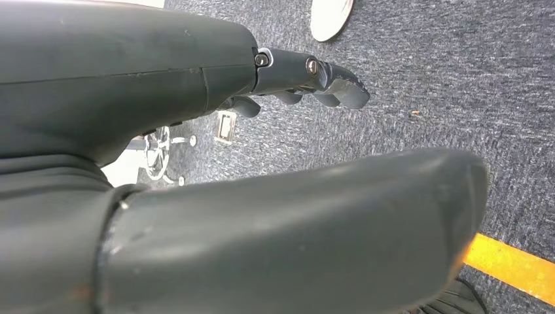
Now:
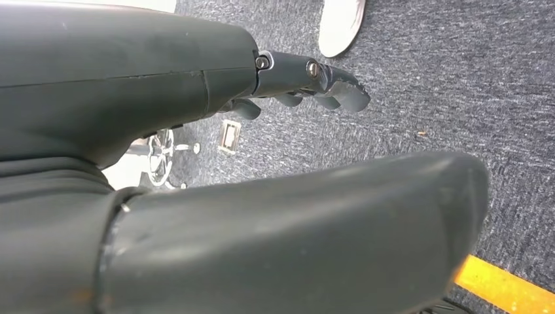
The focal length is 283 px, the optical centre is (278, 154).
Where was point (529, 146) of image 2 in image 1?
[521, 119]
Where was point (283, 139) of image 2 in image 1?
[279, 126]
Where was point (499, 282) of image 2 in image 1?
[495, 253]
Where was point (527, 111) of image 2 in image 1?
[518, 84]
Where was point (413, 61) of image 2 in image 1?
[405, 41]
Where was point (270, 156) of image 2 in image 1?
[267, 144]
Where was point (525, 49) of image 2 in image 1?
[515, 22]
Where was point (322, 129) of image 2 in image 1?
[318, 114]
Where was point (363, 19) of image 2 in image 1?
[354, 1]
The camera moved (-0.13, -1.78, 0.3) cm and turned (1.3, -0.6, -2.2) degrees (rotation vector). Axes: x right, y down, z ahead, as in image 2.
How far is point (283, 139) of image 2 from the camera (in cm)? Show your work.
Match in image 1: (279, 126)
Lens distortion: small
Without the rotation = (279, 126) rotated by (-1.3, 0.6, 2.2) degrees = (283, 133)
Shift in y = 133 - 139 = -6 px, too small to triangulate
Depth ≈ 81.6 cm
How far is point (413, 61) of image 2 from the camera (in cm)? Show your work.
Match in image 1: (405, 41)
Lens distortion: small
Without the rotation = (405, 41) rotated by (-1.3, 0.6, 2.2) degrees = (412, 53)
Shift in y = 53 - 61 = -8 px, too small to triangulate
Depth ≈ 55.5 cm
